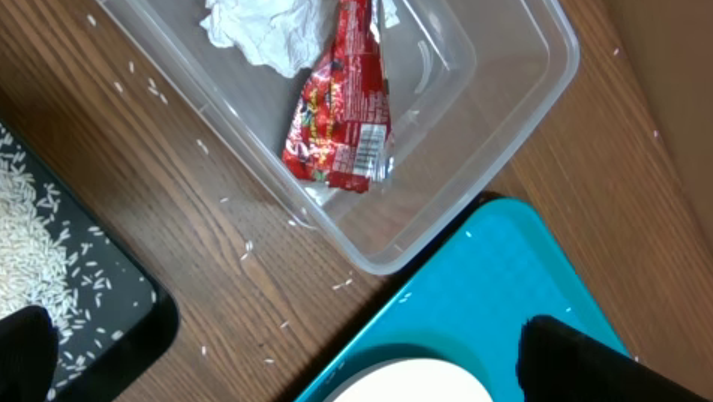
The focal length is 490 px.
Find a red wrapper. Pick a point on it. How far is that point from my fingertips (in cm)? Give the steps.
Where the fingertips would meet: pixel (283, 334), depth ≈ 9.5 cm
Red wrapper: pixel (339, 132), depth ≈ 31.4 cm
Forward = object depth - fingertip depth = 31.4 - 9.5 = 21.9 cm
Right of the fingertips ≈ 3.3 cm
Down from the fingertips ≈ -5.3 cm
Straight-line distance = sqrt(forward^2 + right^2 + down^2) = sqrt(21.9^2 + 3.3^2 + (-5.3)^2) = 22.8 cm
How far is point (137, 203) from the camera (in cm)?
29.9
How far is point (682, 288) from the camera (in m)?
0.49
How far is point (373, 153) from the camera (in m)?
0.31
